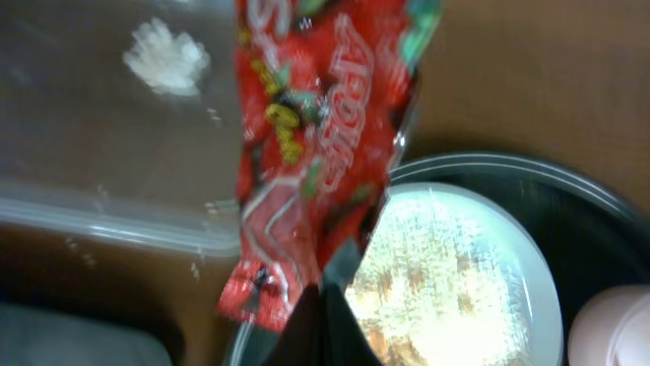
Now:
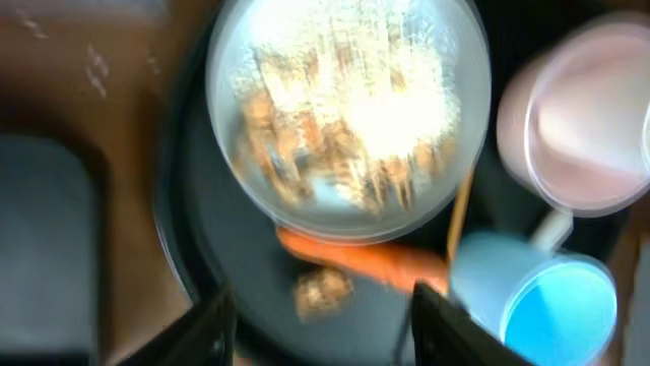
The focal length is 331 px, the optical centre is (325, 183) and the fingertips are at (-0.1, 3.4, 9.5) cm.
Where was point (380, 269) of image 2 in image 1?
out of view
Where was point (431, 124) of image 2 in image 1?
[496, 345]
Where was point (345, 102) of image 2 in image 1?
[414, 319]
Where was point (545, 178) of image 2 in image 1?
out of view
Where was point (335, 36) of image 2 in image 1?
[409, 258]
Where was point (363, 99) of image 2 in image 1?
[430, 318]
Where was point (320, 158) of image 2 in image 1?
out of view
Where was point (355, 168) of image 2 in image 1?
out of view
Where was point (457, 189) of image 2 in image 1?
out of view
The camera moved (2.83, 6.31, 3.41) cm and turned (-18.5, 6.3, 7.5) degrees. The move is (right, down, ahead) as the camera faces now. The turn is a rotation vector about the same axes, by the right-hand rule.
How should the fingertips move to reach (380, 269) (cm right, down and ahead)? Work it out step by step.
Match in image 1: out of view, so can't triangulate
Depth by eye ≈ 23.1 cm
Right of the camera = (x − centre x) × depth / focal length = (380 − 325) × 23.1 / 331 = 3.8 cm
Down from the camera = (y − centre y) × depth / focal length = (269 − 183) × 23.1 / 331 = 6.0 cm
Offset = (right, down, depth) − fingertips = (3.8, 6.0, 23.1) − (-0.1, 3.4, 9.5) = (3.9, 2.6, 13.6) cm
Between the fingers? no
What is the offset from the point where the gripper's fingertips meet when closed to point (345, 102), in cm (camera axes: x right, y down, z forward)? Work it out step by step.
Match in image 1: (414, 319)
Lens distortion: small
With the camera's turn undone = (414, 319) rotated by (18.5, -6.3, -7.5) degrees = (380, 195)
Disparity in y = 195 − 102 = 93 px
Pixels from centre = 195 − 183 = 12 px
Depth = (focal length × move down − pixels from centre × move ahead) / disparity = (331 × 6.31 − 12 × 3.41) / 93 = (2088.61 − 40.92) / 93 = 2047.69 / 93 = 22.0 cm
Right of the camera = (x − centre x) × depth / focal length = (345 − 325) × 22.0 / 331 = 1.3 cm
Down from the camera = (y − centre y) × depth / focal length = (102 − 183) × 22.0 / 331 = -5.4 cm
Offset = (right, down, depth) − fingertips = (1.3, -5.4, 22.0) − (-0.1, 3.4, 9.5) = (1.4, -8.8, 12.5) cm
Between the fingers? no
